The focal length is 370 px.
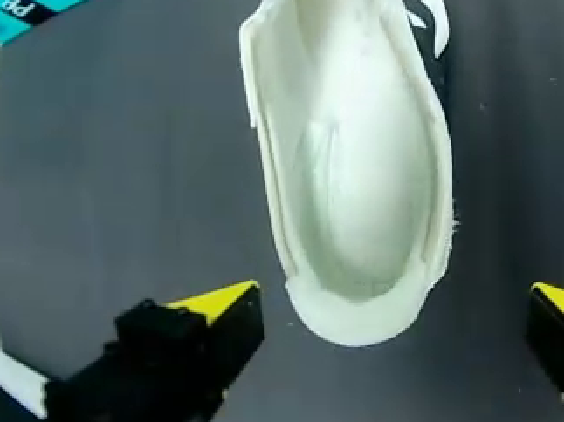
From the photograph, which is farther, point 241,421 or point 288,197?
point 241,421

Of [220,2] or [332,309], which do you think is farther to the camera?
[220,2]

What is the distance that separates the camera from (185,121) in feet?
0.870

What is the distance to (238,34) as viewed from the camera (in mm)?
253

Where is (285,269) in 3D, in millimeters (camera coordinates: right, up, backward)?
(1, -24, -152)

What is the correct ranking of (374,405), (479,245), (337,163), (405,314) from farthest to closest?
1. (374,405)
2. (479,245)
3. (337,163)
4. (405,314)

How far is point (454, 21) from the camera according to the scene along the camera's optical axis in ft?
0.674

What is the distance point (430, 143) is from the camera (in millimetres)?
141

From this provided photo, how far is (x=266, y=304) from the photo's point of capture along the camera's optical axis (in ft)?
0.811

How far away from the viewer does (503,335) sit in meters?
0.200

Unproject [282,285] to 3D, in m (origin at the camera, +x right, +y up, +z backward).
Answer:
(-0.002, -0.049, -0.243)

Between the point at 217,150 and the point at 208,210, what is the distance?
0.136ft

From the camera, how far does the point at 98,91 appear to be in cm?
29.7

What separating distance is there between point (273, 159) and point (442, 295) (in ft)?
0.457

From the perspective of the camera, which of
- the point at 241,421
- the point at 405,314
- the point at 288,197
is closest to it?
the point at 405,314

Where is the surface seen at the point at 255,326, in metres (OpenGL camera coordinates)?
(-0.010, -0.036, -0.110)

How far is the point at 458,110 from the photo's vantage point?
0.207 m

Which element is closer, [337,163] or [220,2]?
[337,163]

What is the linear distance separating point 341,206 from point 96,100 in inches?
9.91

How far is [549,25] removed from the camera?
184 millimetres

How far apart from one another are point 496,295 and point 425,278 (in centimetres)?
11.0

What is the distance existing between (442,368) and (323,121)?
0.576ft

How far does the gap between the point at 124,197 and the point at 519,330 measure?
307 millimetres
